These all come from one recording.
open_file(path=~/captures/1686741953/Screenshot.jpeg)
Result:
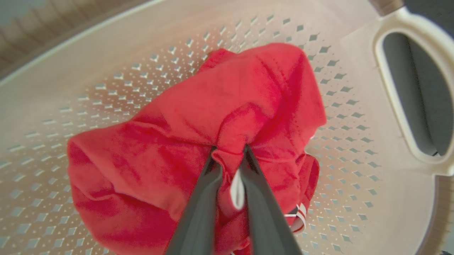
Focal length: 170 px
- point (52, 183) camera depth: 15 cm.
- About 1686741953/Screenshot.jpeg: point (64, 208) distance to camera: 16 cm.
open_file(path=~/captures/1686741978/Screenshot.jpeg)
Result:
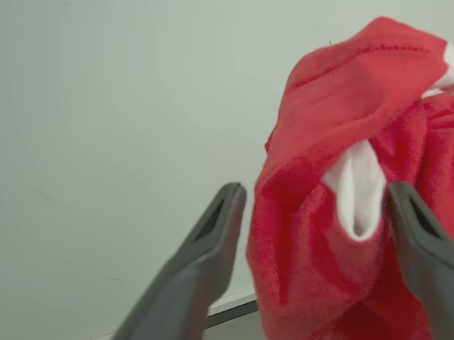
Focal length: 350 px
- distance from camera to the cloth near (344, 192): 9 cm.
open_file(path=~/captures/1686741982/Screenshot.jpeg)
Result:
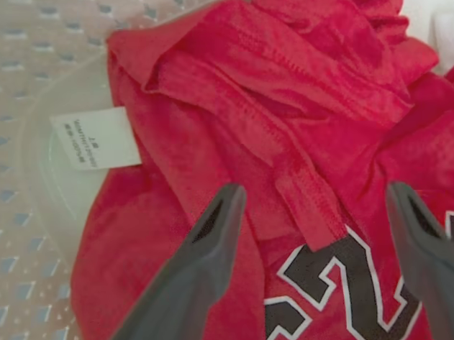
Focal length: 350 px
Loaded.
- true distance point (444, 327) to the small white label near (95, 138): 15 cm.
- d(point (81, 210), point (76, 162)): 3 cm.
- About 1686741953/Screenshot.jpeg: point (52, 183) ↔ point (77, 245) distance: 6 cm.
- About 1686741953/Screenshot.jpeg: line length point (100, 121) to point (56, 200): 9 cm.
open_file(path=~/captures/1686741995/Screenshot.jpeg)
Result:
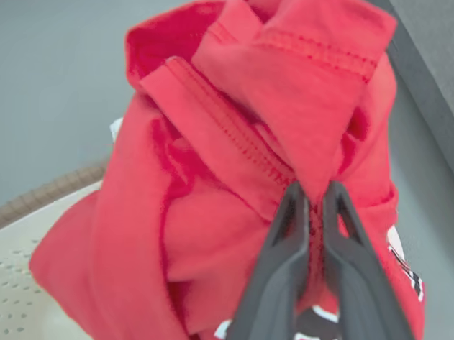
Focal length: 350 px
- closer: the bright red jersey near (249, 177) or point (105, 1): The bright red jersey near (249, 177).
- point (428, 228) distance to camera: 41 cm.
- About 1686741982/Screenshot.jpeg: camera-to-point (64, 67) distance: 16 cm.
